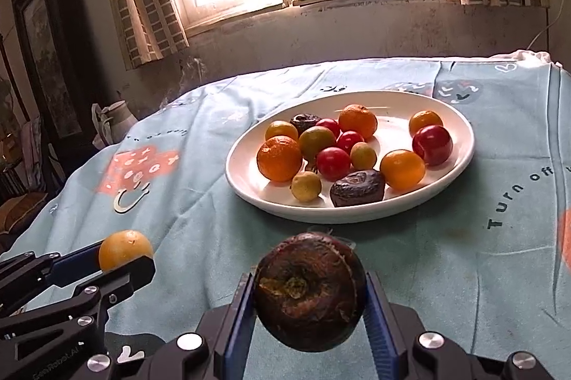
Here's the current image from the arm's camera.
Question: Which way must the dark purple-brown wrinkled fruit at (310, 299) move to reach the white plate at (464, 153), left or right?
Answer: right

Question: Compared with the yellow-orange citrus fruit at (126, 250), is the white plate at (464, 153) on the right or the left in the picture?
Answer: right

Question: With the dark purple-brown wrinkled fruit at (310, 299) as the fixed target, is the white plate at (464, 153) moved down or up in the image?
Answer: down

